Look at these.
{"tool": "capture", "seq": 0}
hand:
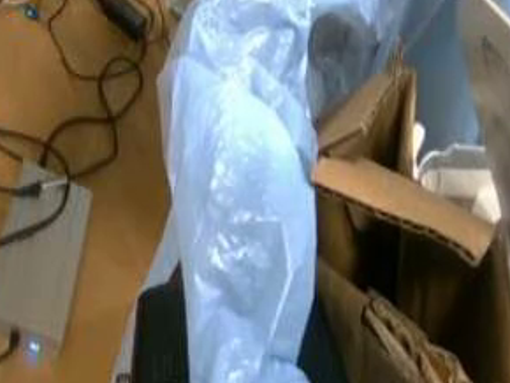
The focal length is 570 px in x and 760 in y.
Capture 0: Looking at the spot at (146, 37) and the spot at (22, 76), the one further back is the spot at (146, 37).
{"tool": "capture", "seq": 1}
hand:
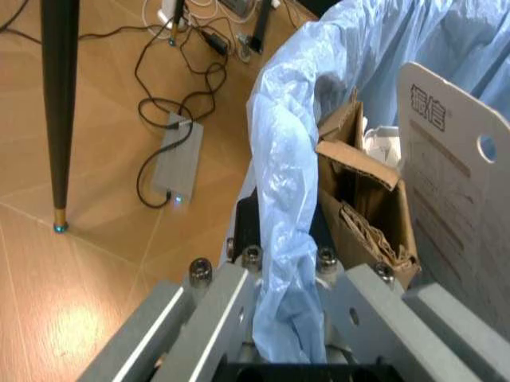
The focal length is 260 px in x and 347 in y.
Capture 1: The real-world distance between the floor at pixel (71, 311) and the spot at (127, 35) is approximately 0.84 m.
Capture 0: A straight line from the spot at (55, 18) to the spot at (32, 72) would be 0.15 m long.
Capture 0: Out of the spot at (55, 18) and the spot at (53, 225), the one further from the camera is the spot at (55, 18).
